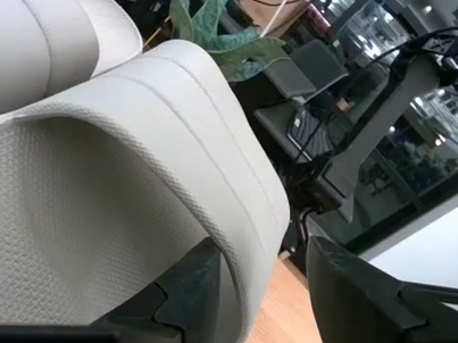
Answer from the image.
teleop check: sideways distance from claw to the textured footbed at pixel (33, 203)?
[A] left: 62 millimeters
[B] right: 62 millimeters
A

